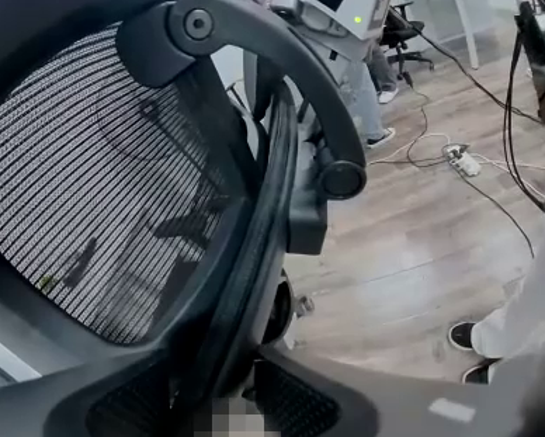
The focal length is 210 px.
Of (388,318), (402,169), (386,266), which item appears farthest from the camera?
(402,169)

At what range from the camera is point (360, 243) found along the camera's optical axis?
40.33 inches

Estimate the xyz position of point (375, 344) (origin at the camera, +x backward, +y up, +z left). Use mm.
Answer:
(-703, -449, -406)

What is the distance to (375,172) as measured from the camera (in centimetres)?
128.8

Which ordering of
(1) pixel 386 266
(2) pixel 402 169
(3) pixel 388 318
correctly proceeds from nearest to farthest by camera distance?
(3) pixel 388 318 → (1) pixel 386 266 → (2) pixel 402 169

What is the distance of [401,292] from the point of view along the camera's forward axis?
0.796 m

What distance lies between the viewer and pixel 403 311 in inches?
29.31

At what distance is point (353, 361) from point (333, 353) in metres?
0.083

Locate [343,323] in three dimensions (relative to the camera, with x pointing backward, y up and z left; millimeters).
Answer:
(-811, -417, -305)

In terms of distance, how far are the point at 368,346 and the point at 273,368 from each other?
2.717 feet

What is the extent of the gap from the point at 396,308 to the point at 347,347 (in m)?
0.242

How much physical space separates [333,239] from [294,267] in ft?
0.811

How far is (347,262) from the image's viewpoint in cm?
99.1

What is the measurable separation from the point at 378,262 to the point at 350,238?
0.190m

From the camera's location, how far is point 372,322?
2.515ft

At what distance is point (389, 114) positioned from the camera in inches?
63.57

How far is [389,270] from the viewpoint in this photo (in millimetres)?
878

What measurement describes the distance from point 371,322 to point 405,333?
0.133 meters

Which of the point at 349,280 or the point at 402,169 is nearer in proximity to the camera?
the point at 349,280

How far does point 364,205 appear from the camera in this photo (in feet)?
3.812

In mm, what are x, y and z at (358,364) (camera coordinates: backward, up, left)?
(-679, -519, -346)
